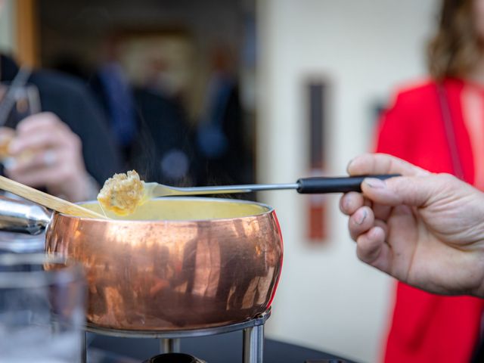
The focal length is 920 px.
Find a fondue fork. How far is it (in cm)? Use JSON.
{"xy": [299, 185], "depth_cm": 81.5}
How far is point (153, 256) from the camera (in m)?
0.676
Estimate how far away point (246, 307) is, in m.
0.714
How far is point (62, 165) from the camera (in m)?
1.186
